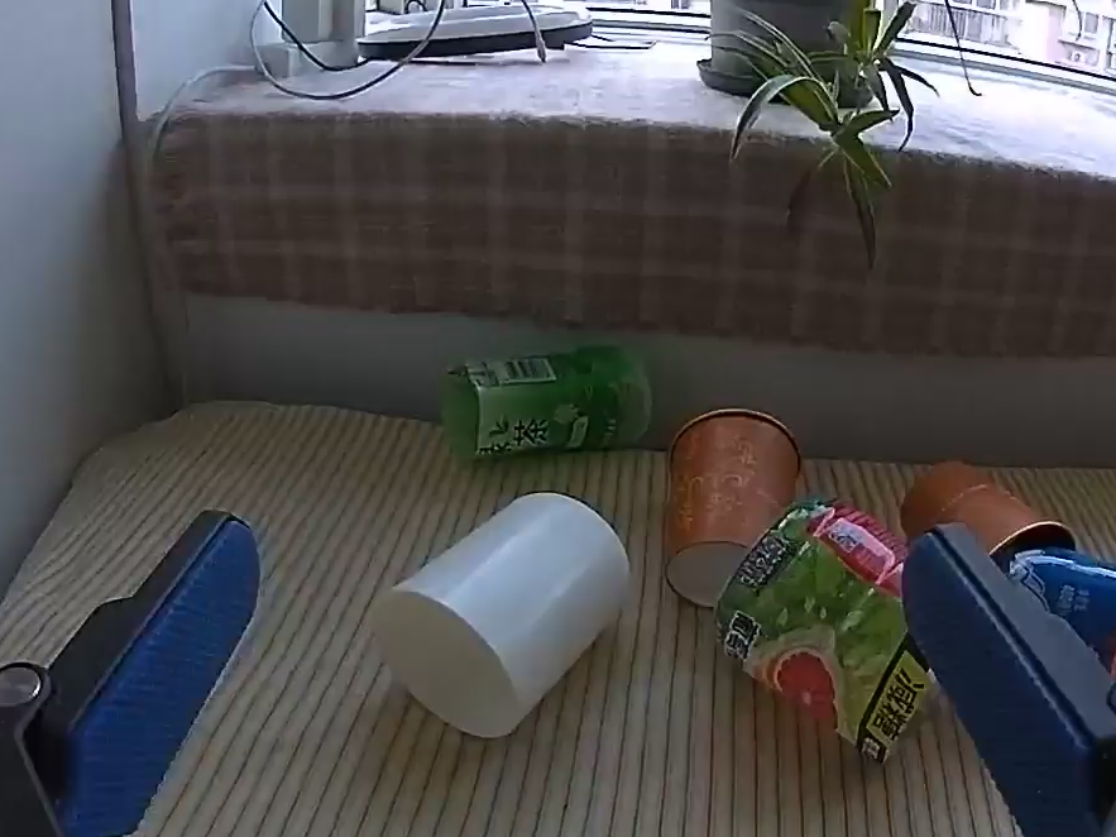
Prompt: A scanner reads this picture one horizontal line at a time, beginning with the bottom line. Which of the green tea bottle at <580, 397> or the white cup at <496, 620> does it reach first?
A) the white cup B) the green tea bottle
Response: A

Prompt: In a Cartesian frame with y pointing up over the image, would subtracting the y of the green tea bottle at <580, 397> from the y of the white cup at <496, 620> give a negative or positive number?
A) negative B) positive
Response: A

